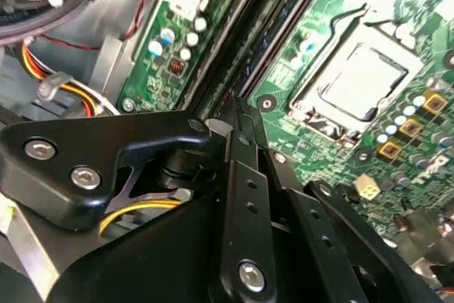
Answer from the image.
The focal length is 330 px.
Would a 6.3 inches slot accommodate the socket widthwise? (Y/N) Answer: Y
